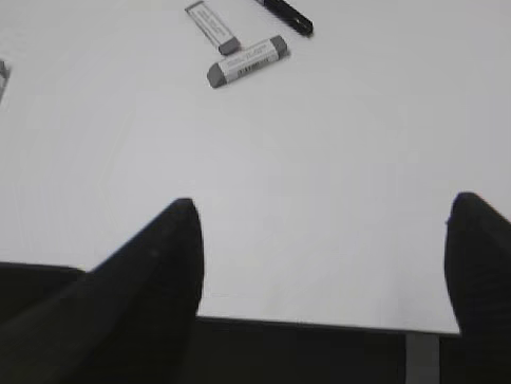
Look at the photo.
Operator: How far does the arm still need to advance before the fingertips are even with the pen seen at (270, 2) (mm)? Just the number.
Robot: 327
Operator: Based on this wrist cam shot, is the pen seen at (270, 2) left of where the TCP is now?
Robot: yes
